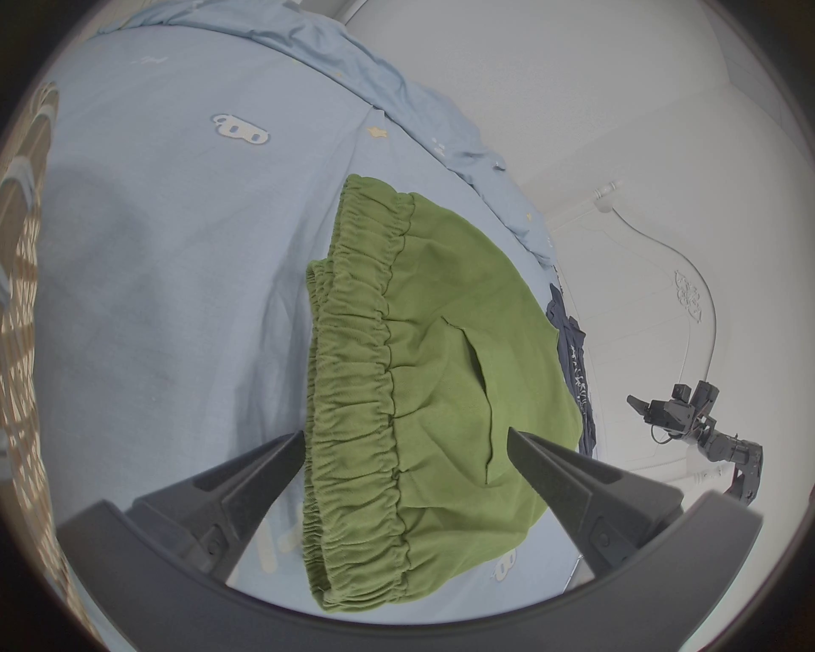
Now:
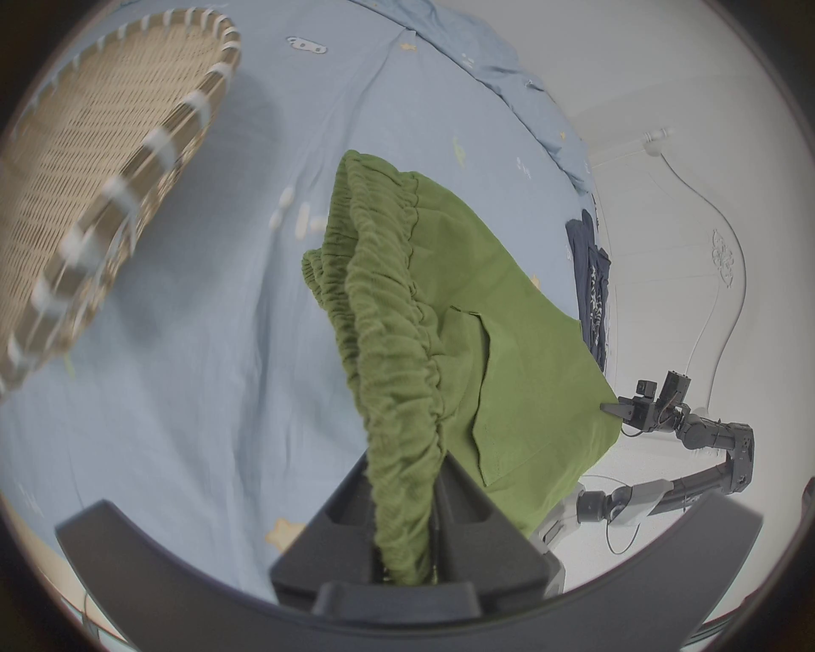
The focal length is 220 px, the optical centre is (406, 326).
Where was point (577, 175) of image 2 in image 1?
[543, 254]
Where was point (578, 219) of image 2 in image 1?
[550, 300]
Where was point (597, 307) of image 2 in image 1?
[581, 385]
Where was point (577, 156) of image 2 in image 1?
[541, 234]
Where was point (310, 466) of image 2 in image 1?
out of view
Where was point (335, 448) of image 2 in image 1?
out of view
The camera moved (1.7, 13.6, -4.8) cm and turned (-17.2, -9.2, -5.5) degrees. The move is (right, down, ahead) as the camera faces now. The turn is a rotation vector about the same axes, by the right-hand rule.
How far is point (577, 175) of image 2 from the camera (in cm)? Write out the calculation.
In image 1: (543, 254)
Lens distortion: too large to triangulate
Estimated depth ≈ 52.5 cm
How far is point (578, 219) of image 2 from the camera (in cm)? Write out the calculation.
In image 1: (550, 300)
Lens distortion: too large to triangulate
Estimated depth ≈ 54.9 cm
